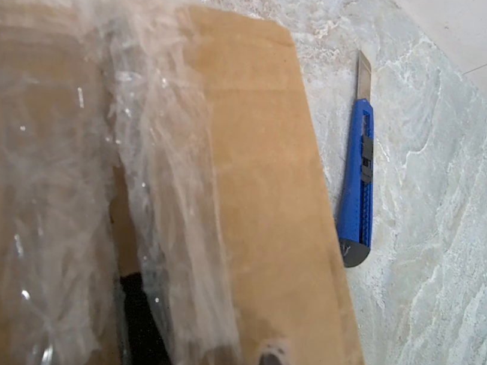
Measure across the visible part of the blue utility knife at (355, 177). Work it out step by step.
True span ≈ 20.7 cm
Opposite edges: (352, 266), (360, 52)
Span in pixels = √((360 - 352)² + (266 - 52)²) = 214 px
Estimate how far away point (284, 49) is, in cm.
13.2
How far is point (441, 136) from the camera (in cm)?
49.0
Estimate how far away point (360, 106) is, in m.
0.396
